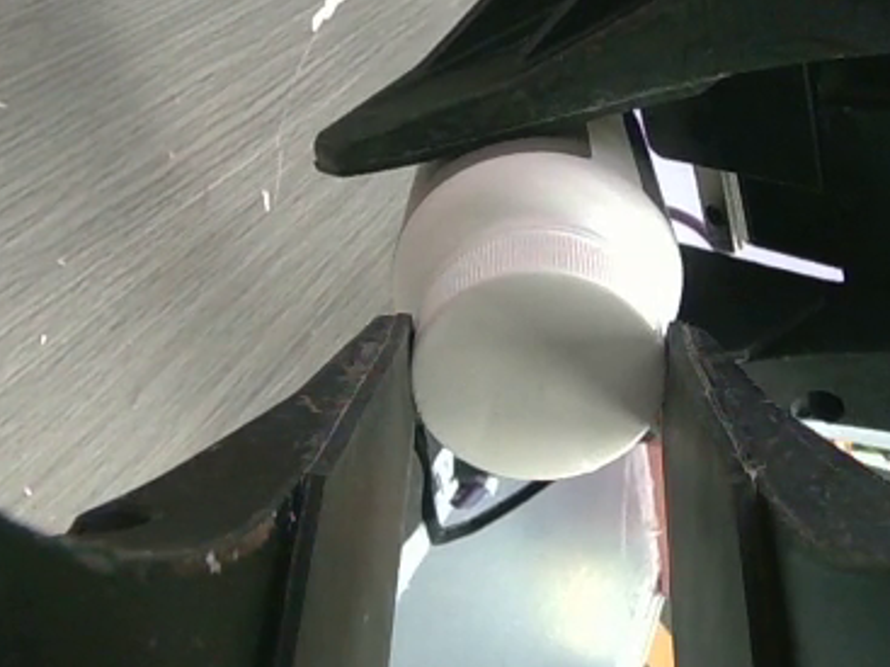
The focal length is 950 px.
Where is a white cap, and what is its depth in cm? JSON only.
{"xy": [539, 270], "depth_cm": 13.3}
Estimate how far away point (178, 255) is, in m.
0.329
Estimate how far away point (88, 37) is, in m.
0.289
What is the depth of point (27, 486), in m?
0.275
